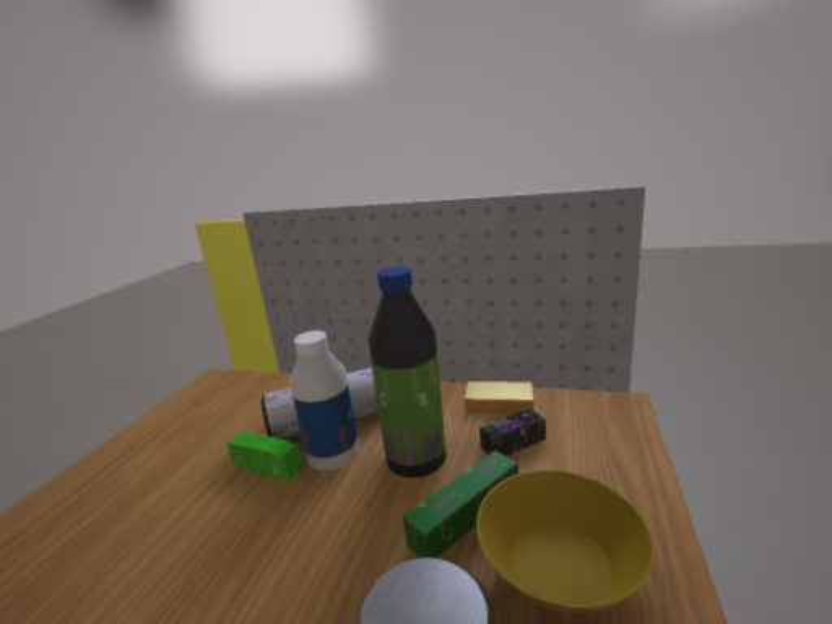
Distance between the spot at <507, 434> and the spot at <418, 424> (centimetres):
9 centimeters
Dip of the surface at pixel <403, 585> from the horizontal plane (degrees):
0°
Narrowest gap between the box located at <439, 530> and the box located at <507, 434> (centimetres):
2 centimeters
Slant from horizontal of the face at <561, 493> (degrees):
56°
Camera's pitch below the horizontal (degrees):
21°
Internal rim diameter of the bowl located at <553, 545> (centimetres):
11 centimeters
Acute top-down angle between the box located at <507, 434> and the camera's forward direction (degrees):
68°
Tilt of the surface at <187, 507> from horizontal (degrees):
0°
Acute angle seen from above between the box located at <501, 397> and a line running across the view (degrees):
11°
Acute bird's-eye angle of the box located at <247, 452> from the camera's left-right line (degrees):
23°
